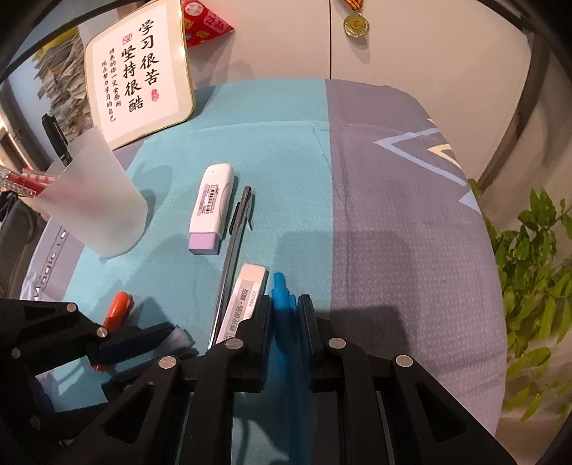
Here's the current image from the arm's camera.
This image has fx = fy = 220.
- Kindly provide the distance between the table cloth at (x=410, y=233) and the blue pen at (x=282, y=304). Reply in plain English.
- The direct distance between the table cloth at (x=410, y=233) and the blue pen at (x=282, y=304) works out to 10.7 cm.
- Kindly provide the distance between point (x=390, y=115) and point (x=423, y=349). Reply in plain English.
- The direct distance between point (x=390, y=115) and point (x=423, y=349) works out to 26.9 cm.
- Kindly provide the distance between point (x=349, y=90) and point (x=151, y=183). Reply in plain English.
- The direct distance between point (x=349, y=90) and point (x=151, y=183) works out to 30.8 cm.
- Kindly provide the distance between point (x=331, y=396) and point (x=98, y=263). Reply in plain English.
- The direct distance between point (x=331, y=396) and point (x=98, y=263) works out to 21.9 cm.
